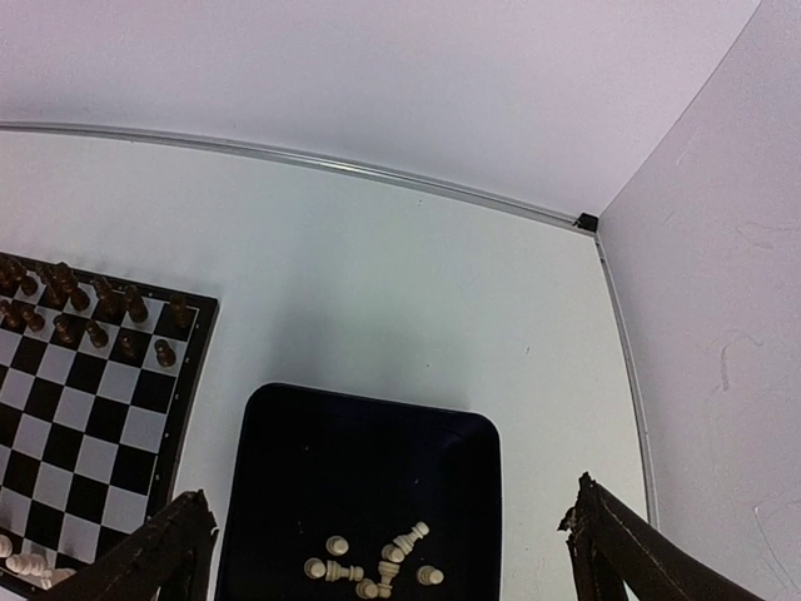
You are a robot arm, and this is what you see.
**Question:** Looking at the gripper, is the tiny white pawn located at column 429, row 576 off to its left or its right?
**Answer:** right

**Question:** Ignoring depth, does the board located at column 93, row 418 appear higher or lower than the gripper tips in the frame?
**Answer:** higher

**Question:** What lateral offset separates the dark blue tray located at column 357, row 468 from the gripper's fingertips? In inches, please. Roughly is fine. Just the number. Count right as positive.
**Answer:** -1

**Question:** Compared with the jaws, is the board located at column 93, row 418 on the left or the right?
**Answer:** left

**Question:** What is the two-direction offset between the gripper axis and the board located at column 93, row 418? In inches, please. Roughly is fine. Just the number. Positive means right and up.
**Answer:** -9, -4

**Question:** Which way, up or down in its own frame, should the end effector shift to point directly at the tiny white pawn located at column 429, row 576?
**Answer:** down

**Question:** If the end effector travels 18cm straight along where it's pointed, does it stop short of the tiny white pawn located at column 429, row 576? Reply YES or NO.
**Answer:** NO

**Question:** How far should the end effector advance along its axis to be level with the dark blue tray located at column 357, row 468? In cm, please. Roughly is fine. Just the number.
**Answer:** 17

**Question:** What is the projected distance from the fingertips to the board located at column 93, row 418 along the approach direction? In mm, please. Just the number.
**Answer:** 142

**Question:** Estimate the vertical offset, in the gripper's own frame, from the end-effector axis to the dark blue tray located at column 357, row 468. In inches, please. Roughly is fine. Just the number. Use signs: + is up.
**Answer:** -7

